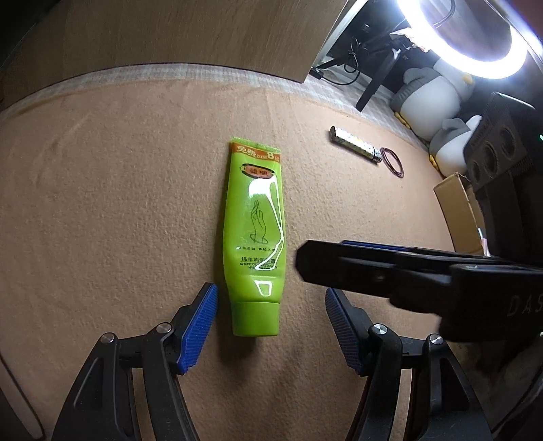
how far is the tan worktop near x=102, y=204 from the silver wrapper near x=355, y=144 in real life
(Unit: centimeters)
27.1
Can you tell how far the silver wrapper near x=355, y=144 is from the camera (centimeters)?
23.2
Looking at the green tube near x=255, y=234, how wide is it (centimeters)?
4.2
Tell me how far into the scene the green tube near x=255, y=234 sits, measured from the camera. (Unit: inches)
5.3
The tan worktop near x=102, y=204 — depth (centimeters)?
11.2
